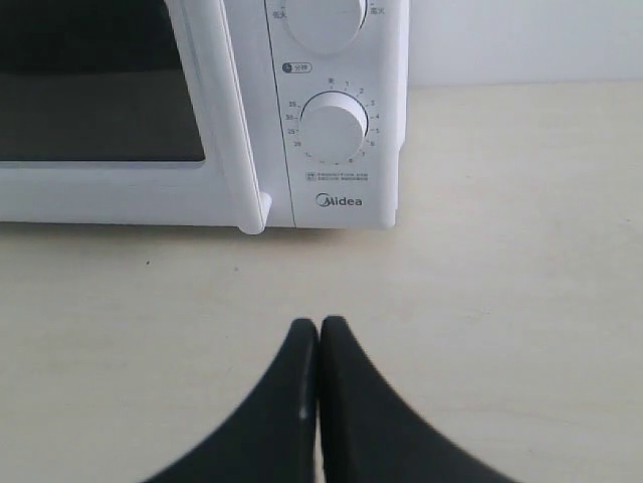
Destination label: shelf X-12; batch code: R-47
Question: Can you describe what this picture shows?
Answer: A white Midea microwave with two round knobs sits on a pale, wood-look surface, with the dark tips of a gripper reaching in from the bottom of the view.

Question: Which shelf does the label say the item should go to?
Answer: It should go to shelf X-12.

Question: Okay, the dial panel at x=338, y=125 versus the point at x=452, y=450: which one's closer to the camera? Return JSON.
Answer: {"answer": "point at x=452, y=450"}

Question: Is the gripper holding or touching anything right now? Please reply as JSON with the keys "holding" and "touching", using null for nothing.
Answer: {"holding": null, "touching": null}

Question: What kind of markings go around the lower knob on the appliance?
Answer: Small numbers and tick marks

